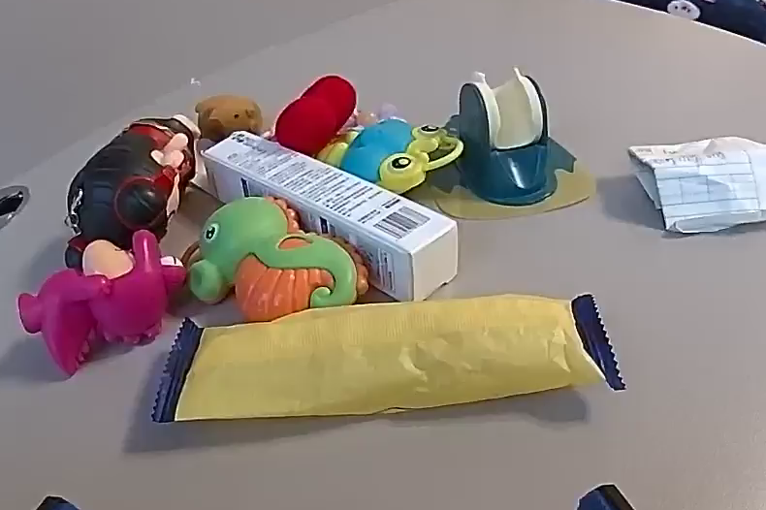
- Reading the scene right to left like a line of text, which comes first, the yellow wrapper or the teal toy at pixel x=505, y=143?
- the teal toy
- If the teal toy at pixel x=505, y=143 were spun around to face directly toward the yellow wrapper, which side of the picture would it be facing, left or right?
- left
- Is the pixel column number of the crumpled paper at pixel x=709, y=181 lower than that of the image's centre column?
- no
